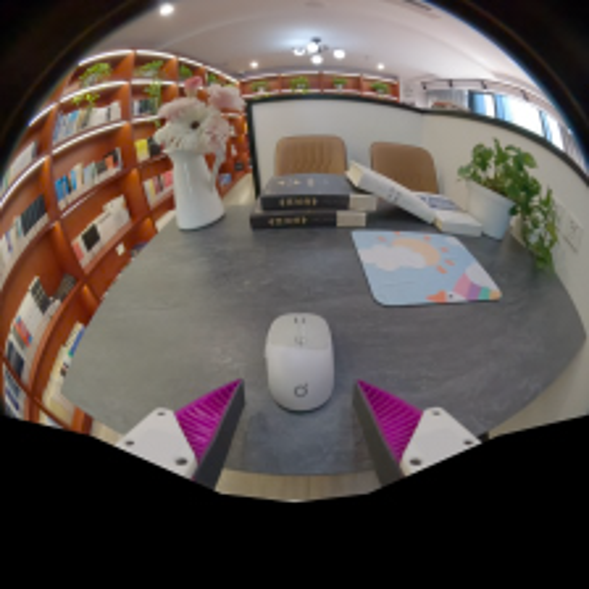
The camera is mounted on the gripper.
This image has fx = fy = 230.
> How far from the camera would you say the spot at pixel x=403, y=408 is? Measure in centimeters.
approx. 10.4 cm
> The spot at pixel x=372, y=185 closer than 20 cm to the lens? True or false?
false
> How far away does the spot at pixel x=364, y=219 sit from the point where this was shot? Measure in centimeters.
approx. 43.2 cm
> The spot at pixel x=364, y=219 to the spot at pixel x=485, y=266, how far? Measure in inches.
approx. 10.8 in
